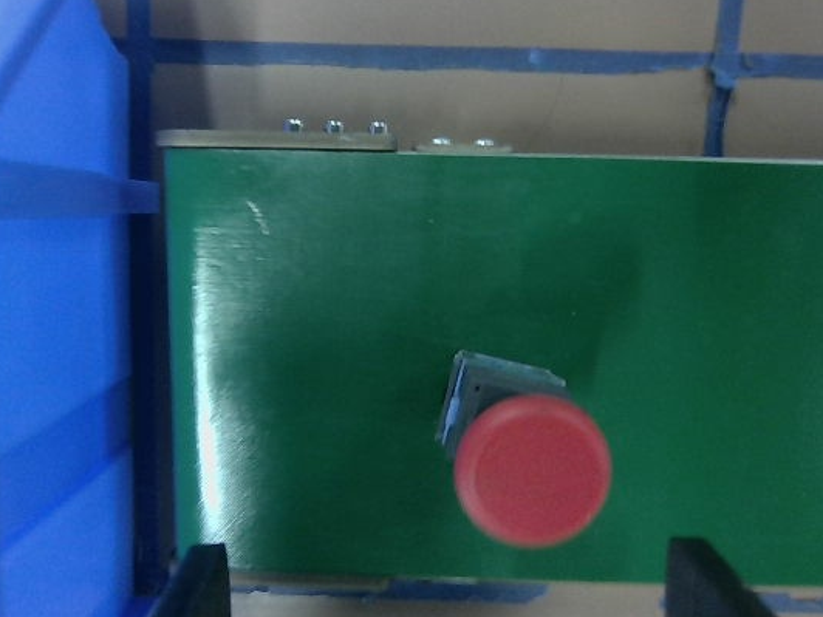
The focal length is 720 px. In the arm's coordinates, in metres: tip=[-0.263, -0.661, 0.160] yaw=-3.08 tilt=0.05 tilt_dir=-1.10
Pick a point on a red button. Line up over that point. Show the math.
Red button: at (531, 461)
Where the gripper would land: (429, 452)
Error right in the image ≈ 0.026 m
Error up in the image ≈ 0.013 m
Image right, in the arm's axes = (cos(yaw), sin(yaw)) = (cos(-3.08), sin(-3.08)) = (-0.998, -0.062)
Image up, in the arm's axes = (-sin(yaw), cos(yaw)) = (0.062, -0.998)
Move = error right × image right + error up × image up = 0.026 × (-0.998, -0.062) + 0.013 × (0.062, -0.998) = (-0.025, -0.015) m
New position = tip + move = (-0.263, -0.661) + (-0.025, -0.015) = (-0.288, -0.676) m
Distance to move = √((-0.025)² + (-0.015)²) = 0.029 m
Lined up already (within 0.02 m)? 0.029 ≥ 0.02, so no
